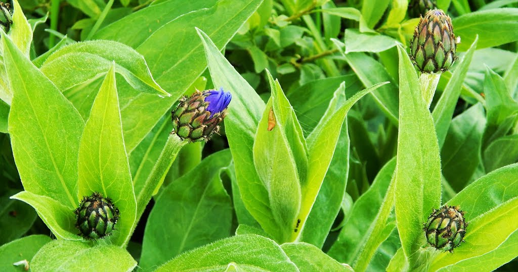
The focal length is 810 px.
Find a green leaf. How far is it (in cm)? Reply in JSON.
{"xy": [415, 162], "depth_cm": 28.3}
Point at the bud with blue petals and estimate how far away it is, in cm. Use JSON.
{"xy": [200, 114], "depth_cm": 28.2}
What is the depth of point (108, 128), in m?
0.271
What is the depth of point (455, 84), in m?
0.363
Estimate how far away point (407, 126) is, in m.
0.278
